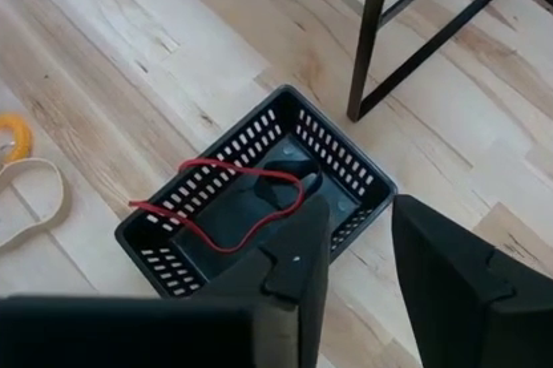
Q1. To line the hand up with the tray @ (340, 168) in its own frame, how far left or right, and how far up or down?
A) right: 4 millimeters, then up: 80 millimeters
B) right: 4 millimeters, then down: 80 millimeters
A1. B

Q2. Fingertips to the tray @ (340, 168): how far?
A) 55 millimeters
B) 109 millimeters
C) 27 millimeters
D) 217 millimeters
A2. D

